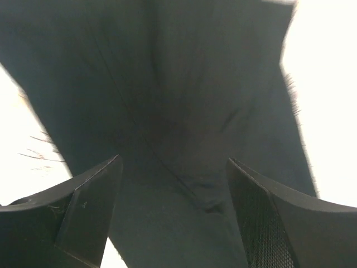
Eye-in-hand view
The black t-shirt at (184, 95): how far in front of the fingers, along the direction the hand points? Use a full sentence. Ignoring sideways offset, the black t-shirt at (184, 95) is ahead of the fingertips along the approach axis by 0.065 meters.
